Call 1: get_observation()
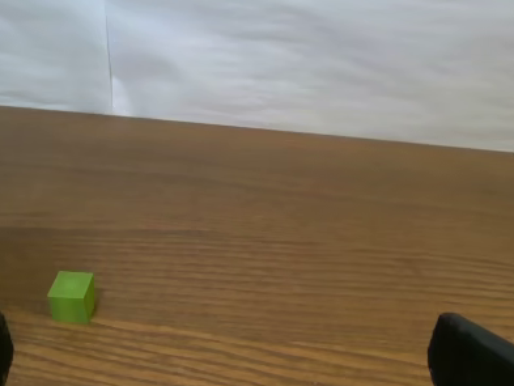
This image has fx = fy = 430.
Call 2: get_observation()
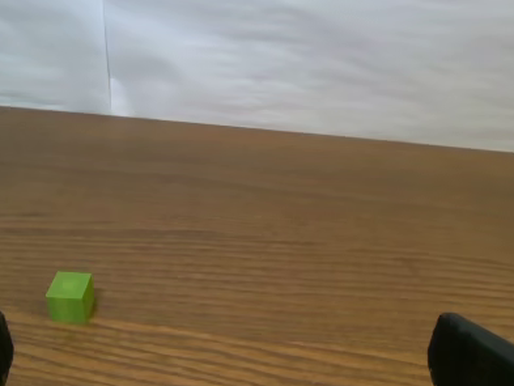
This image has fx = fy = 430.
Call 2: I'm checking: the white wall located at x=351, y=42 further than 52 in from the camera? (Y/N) N
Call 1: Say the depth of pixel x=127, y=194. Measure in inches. 18 in
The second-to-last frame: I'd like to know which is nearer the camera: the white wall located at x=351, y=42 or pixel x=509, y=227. pixel x=509, y=227
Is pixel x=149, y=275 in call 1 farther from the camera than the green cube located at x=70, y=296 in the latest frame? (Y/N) Y
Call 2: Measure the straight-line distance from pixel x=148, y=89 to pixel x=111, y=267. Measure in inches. 13 in
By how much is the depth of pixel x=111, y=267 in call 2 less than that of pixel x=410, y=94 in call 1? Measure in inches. 10 in
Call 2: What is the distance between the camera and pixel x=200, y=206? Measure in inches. 18 in
